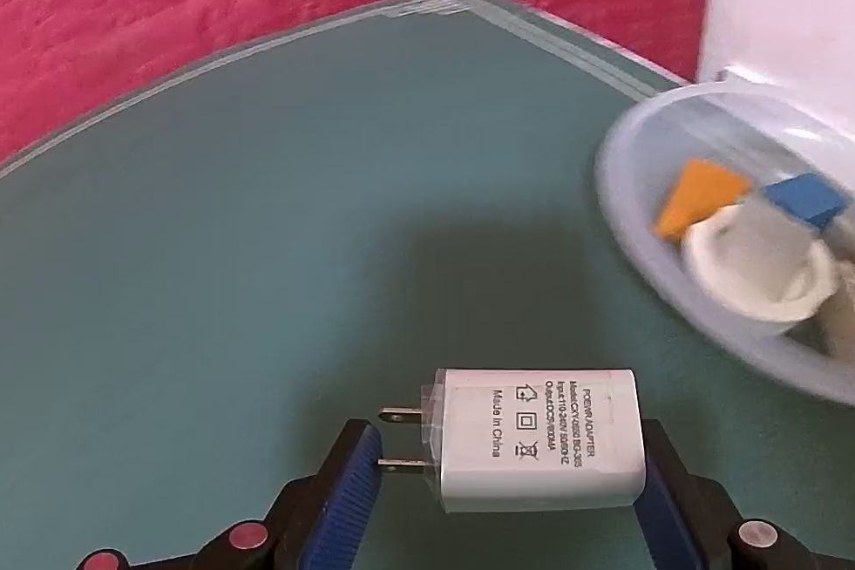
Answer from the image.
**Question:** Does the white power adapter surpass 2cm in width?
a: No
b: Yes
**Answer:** b

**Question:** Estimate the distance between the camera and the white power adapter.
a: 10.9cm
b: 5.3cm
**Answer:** a

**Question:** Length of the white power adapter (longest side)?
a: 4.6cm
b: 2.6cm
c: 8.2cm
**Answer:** a

